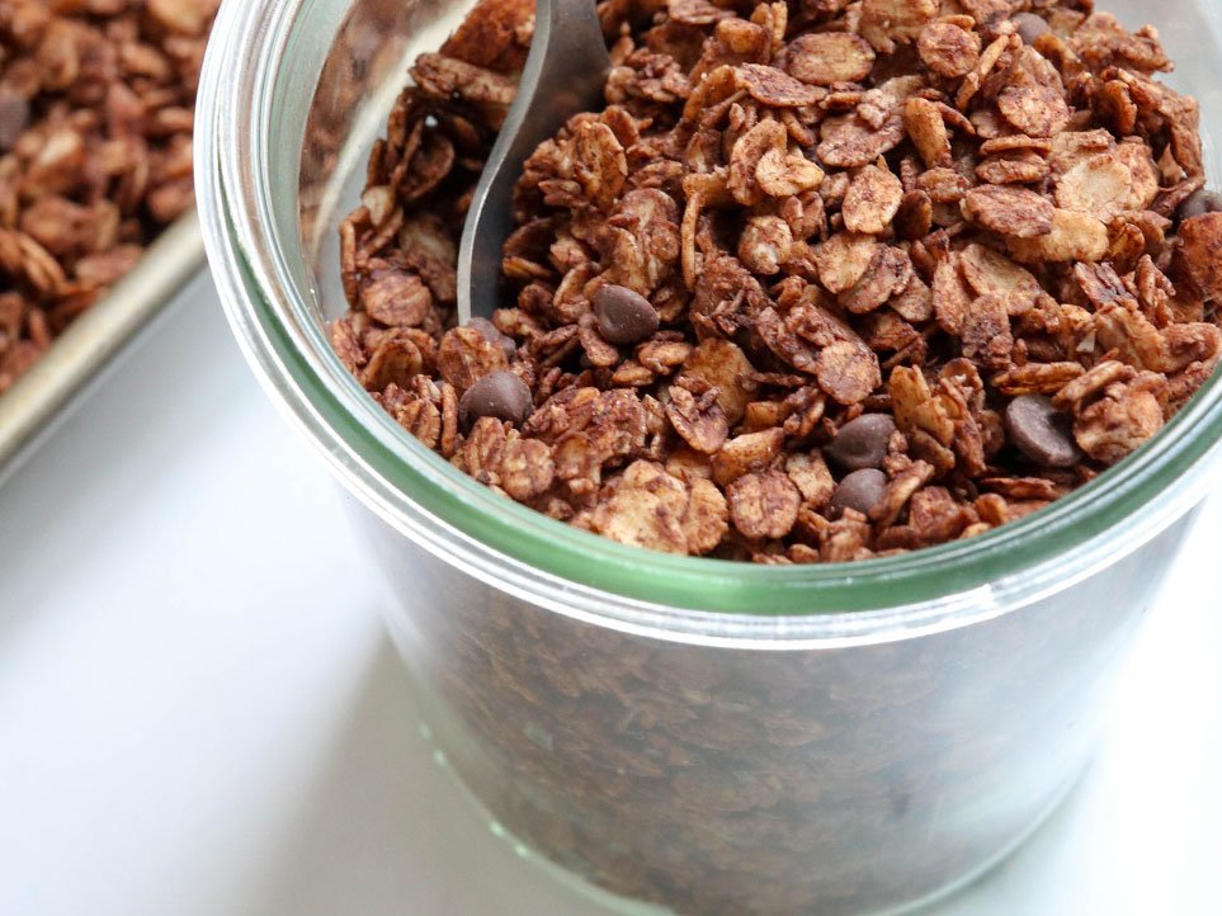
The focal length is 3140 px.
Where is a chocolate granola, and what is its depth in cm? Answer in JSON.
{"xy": [802, 242], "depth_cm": 29.9}
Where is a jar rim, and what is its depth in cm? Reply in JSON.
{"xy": [701, 581], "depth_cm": 27.2}
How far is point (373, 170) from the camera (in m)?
0.319
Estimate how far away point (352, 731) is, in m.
0.356
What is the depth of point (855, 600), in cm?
27.3
